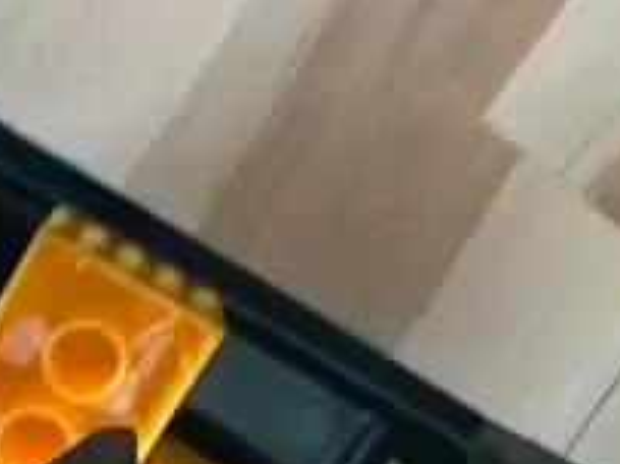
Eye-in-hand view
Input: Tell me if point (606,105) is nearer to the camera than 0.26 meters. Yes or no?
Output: yes
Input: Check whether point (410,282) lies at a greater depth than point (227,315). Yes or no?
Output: yes
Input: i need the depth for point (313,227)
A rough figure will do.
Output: approximately 0.18 meters
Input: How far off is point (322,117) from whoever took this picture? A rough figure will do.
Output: approximately 0.17 meters
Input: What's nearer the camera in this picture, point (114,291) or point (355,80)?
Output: point (114,291)
